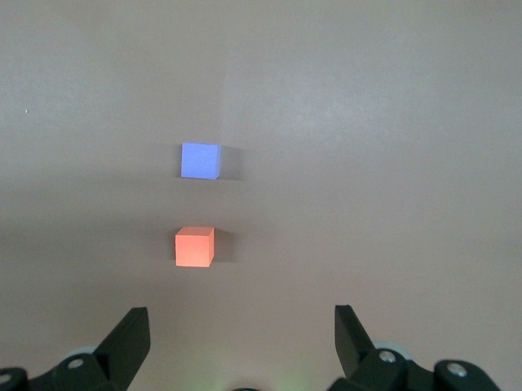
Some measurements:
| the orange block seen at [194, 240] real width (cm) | 6.9 |
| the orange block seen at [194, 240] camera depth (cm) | 58.1 |
